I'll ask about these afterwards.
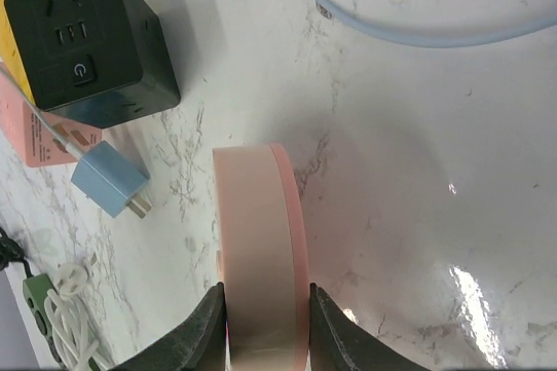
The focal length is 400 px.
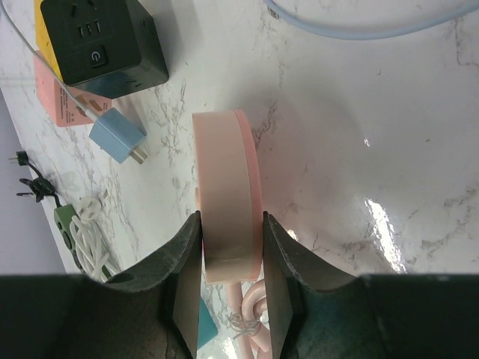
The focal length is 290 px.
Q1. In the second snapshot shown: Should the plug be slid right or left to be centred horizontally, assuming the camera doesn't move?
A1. right

